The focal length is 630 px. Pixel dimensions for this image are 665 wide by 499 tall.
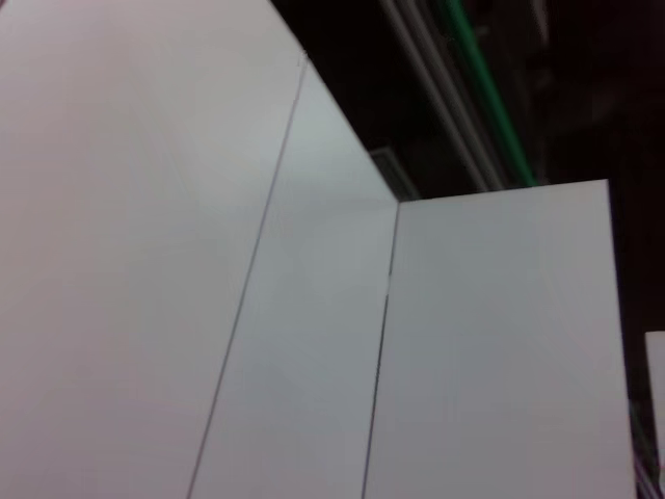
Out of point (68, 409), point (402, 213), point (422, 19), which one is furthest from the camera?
point (422, 19)

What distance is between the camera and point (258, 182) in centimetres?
79.8

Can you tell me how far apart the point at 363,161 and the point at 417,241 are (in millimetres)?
184

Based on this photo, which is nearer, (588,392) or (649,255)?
(588,392)

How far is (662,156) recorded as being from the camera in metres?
2.604

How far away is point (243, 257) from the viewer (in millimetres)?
753

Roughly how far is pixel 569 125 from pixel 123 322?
7.846 ft

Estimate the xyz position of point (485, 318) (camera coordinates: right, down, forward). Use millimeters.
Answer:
(261, 107, 1034)

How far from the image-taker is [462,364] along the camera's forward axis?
1.012 m

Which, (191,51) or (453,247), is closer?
(191,51)

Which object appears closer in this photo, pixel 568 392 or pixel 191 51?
pixel 191 51

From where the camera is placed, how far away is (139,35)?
2.108ft

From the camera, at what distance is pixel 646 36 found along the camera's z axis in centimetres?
230.2

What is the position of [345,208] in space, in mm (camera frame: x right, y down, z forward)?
(32, -71, 1008)

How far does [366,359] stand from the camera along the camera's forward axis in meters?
1.009

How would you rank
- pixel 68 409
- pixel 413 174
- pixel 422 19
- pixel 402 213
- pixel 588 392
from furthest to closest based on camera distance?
pixel 413 174 > pixel 422 19 > pixel 402 213 > pixel 588 392 > pixel 68 409

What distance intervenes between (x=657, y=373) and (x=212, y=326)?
119.4 cm

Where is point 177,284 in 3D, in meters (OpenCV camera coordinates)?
(-0.152, 0.032, 0.648)

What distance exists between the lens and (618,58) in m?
2.368

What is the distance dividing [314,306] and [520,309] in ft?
1.164

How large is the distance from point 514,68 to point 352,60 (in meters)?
0.619

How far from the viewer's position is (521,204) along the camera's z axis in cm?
112.4

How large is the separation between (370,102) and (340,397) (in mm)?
1642
